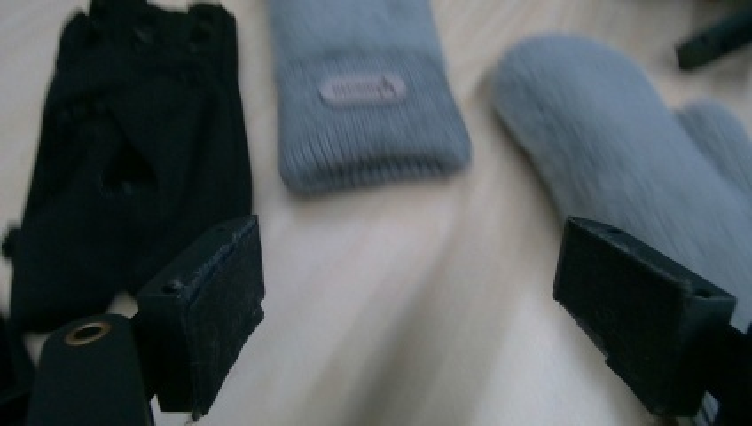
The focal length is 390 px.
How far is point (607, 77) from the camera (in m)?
0.18
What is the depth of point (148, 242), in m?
0.15
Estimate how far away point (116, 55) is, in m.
0.20
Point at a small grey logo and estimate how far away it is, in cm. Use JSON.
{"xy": [353, 89], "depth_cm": 16.8}
